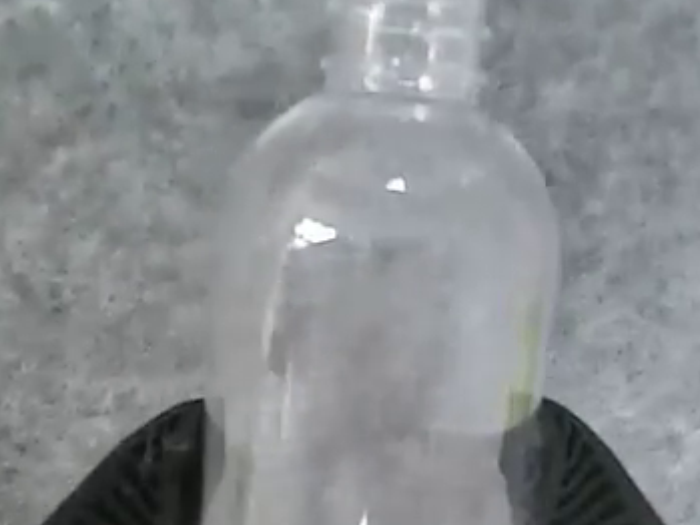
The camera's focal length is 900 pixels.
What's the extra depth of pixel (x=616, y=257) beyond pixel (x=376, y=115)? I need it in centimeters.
2.9 cm.

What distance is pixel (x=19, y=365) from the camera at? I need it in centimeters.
15.5 cm.

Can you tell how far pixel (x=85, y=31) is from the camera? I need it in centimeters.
14.8 cm.

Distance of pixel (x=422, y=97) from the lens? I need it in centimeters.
14.8 cm.

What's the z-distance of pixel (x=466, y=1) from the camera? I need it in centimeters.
15.7 cm.

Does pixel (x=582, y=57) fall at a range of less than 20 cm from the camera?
Yes.

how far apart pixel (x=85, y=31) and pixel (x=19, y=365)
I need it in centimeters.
5.6 cm.

